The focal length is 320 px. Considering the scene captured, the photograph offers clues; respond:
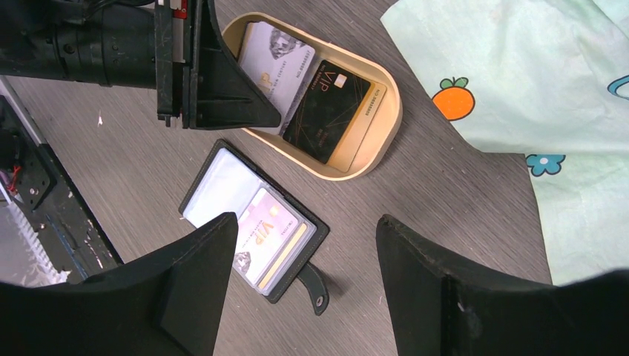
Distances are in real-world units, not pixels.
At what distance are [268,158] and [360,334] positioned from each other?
0.640 ft

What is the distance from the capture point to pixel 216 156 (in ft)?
1.139

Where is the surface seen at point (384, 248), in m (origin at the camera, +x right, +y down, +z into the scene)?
(0.031, 0.028, 0.134)

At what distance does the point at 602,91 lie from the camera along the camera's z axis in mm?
228

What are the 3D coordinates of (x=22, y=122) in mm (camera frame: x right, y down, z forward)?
(-440, -92, 485)

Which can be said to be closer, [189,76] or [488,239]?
[189,76]

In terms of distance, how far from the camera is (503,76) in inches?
9.91

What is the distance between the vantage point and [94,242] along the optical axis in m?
0.438

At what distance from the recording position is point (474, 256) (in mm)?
266

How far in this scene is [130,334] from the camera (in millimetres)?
64

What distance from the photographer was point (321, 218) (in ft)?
1.035

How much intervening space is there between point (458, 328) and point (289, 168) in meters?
0.268

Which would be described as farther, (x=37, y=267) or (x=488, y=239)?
(x=37, y=267)

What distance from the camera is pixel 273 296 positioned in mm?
329

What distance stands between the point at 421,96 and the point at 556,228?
0.148 metres

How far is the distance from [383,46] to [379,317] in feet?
0.816

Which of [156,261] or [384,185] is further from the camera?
[384,185]

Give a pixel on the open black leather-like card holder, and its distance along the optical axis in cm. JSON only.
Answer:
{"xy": [252, 222], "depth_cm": 33.1}
